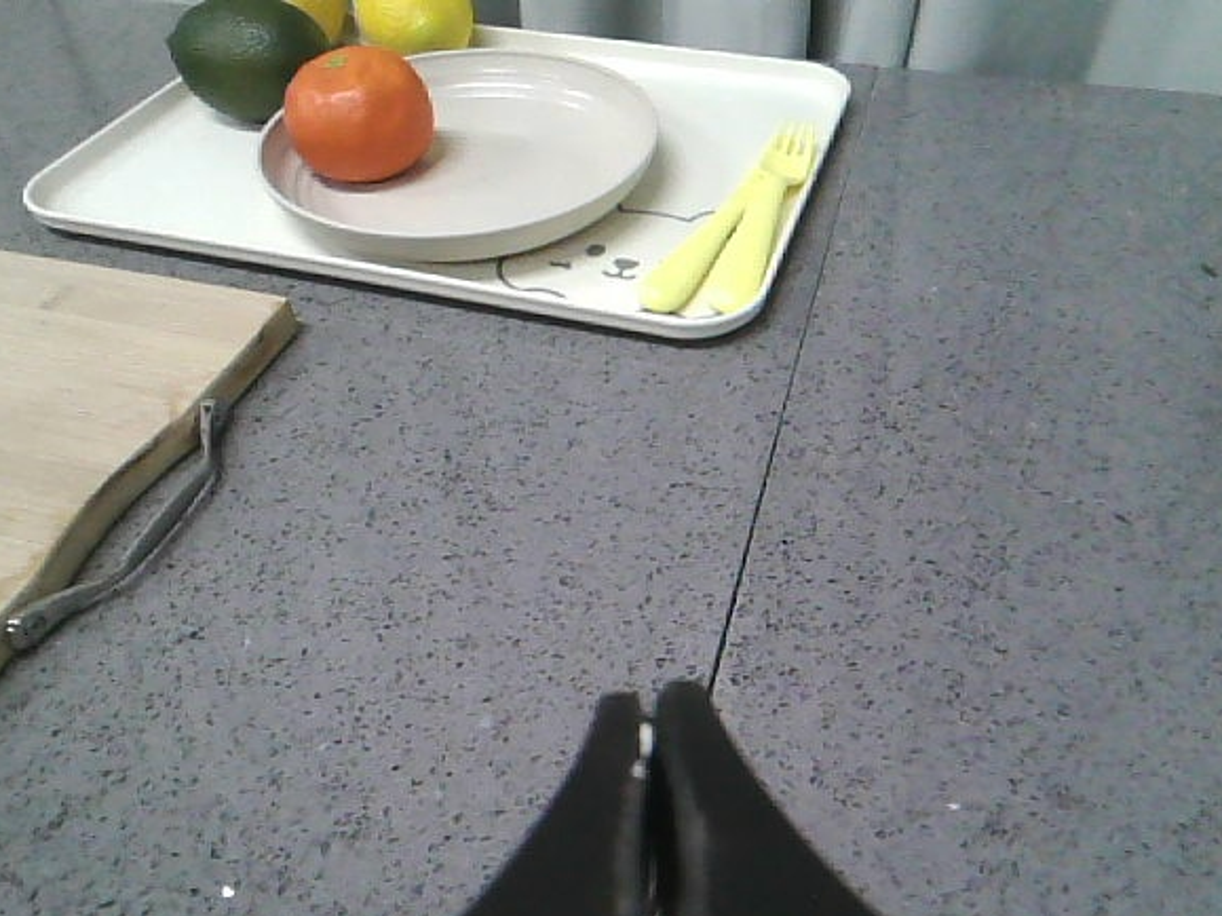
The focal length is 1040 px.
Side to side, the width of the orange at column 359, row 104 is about 70 mm.
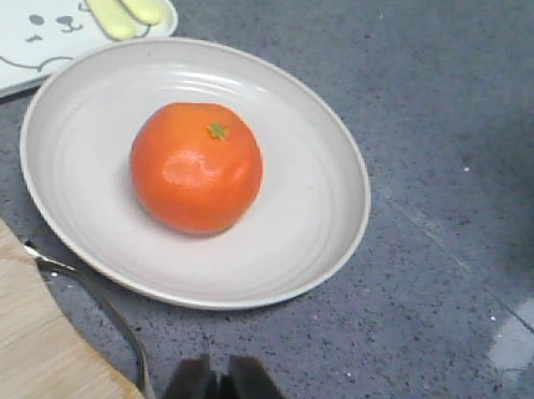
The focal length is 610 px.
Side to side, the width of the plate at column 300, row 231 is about 195 mm.
